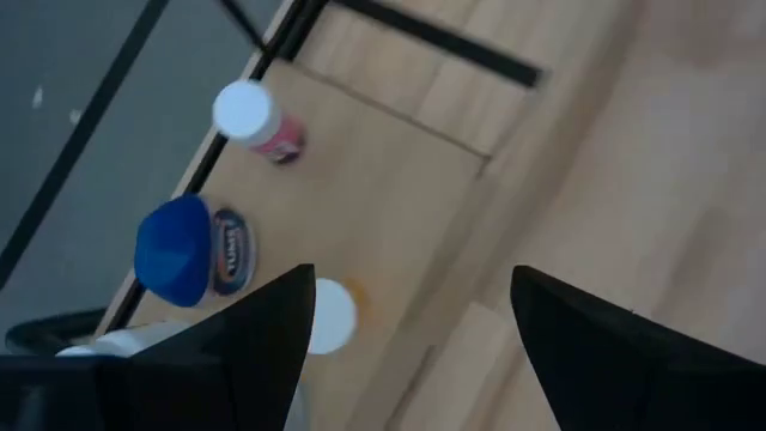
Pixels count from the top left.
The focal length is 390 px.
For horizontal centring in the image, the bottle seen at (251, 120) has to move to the right.
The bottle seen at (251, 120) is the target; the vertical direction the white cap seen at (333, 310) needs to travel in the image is up.
